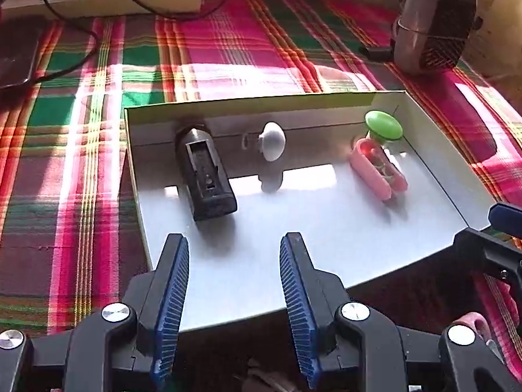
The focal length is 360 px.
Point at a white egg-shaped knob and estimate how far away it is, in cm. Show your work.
Pixel: (272, 139)
Edge pixels: (272, 122), (272, 161)
Size in pixels = 161 - 122 = 39 px
Physical size ~ 2.7 cm
Depth = focal length * physical size / size in pixels = 360 * 2.7 / 39 = 24.9 cm
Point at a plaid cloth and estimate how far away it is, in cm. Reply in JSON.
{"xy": [31, 239], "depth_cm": 18.6}
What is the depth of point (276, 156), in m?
0.251
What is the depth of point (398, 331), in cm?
6.9
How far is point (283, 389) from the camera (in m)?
0.137
